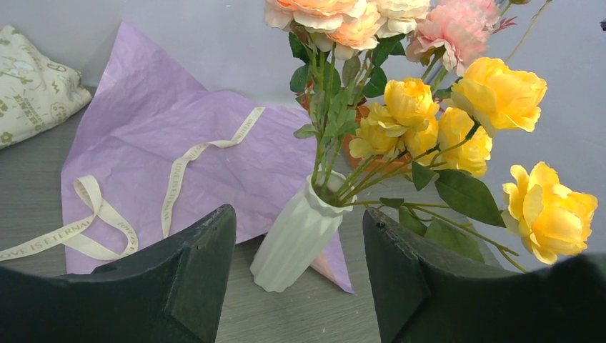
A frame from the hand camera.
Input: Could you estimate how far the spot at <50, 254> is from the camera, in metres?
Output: From where the picture was taken, the spot at <50, 254> is about 0.426 metres away.
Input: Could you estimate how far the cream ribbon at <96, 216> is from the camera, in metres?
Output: From where the picture was taken, the cream ribbon at <96, 216> is about 0.481 metres away.
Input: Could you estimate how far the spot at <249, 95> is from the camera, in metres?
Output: From where the picture was taken, the spot at <249, 95> is about 0.852 metres away.
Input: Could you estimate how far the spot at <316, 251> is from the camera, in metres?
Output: From where the picture was taken, the spot at <316, 251> is about 0.438 metres away.
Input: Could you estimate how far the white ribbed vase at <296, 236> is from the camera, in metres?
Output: From where the picture was taken, the white ribbed vase at <296, 236> is about 0.411 metres away.
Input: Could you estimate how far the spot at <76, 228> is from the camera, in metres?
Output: From where the picture was taken, the spot at <76, 228> is about 0.458 metres away.
